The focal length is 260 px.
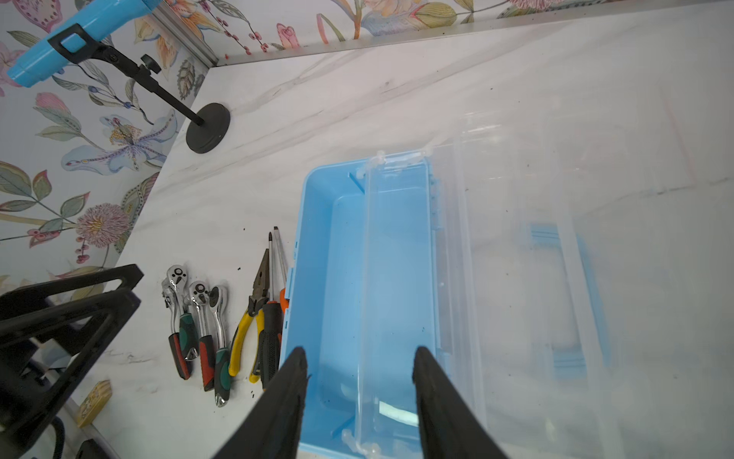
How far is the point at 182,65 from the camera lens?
2.128ft

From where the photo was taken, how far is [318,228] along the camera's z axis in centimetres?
33.2

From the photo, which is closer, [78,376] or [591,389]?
[78,376]

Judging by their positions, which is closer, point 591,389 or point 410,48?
point 591,389

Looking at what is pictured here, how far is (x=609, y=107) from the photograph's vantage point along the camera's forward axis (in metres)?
0.283

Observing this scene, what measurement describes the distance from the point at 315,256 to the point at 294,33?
470 mm

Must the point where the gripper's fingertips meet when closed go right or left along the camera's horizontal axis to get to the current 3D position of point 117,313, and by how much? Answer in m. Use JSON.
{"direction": "left", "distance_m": 0.157}

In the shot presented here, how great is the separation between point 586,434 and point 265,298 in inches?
14.15

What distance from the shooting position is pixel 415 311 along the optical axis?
29.0 centimetres

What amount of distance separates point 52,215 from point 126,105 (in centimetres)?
25.2

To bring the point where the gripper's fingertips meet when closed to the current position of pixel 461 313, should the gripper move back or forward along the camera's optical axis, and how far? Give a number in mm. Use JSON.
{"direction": "forward", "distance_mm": 181}

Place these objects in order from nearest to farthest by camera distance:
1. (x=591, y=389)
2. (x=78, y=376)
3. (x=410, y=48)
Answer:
(x=78, y=376)
(x=591, y=389)
(x=410, y=48)

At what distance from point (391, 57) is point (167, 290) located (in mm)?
528

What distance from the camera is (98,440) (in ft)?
1.340

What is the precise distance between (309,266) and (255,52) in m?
0.569

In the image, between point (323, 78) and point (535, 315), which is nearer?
point (535, 315)

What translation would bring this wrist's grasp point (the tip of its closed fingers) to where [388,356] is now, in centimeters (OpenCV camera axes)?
(3.7, 9.5, 19.2)

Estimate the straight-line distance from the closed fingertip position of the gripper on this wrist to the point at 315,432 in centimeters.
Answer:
20.9

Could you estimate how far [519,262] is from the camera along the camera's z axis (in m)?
0.269

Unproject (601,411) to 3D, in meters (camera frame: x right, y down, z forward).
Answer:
(0.204, 0.152, 0.214)

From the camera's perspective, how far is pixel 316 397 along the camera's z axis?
0.298 m

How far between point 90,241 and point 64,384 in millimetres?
570

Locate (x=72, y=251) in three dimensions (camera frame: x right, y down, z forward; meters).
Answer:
(-0.585, 0.068, 0.529)

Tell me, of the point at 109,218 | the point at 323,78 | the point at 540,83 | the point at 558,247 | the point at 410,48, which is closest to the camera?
the point at 558,247

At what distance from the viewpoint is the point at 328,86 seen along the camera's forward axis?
18.40 inches

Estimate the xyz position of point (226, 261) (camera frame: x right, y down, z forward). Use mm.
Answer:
(-216, 70, 427)

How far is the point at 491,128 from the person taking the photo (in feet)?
1.070
